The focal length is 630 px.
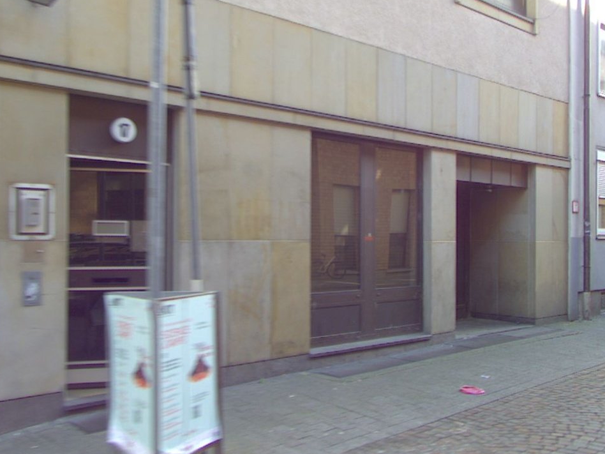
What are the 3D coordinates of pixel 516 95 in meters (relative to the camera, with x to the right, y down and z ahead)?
(3.46, -2.07, 10.82)

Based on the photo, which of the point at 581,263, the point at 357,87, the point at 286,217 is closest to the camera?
the point at 286,217

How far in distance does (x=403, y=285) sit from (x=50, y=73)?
542 cm

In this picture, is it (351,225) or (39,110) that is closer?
(39,110)

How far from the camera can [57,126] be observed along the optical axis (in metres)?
5.31

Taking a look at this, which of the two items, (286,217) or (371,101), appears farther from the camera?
(371,101)

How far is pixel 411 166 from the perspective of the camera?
9.48 metres

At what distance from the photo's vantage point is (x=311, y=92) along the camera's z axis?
24.5 feet

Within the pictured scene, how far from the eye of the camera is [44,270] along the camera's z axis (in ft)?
17.1

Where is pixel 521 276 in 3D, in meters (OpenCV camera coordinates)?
(3.75, 0.83, 11.53)

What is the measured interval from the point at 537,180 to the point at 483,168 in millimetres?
1681

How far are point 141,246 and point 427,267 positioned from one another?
14.9 feet

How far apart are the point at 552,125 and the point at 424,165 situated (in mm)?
3730

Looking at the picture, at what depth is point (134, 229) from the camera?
20.2 ft

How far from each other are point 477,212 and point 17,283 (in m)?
8.99

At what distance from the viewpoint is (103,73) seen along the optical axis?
556cm

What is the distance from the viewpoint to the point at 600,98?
42.7 feet

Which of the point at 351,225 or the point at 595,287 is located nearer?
the point at 351,225

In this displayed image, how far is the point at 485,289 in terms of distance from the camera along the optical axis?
39.3ft

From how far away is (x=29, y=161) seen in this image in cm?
514

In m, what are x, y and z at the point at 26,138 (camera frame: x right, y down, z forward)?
(-2.33, -0.72, 5.12)

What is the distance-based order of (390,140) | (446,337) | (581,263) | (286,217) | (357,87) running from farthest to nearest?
(581,263), (446,337), (390,140), (357,87), (286,217)

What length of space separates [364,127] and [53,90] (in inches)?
159
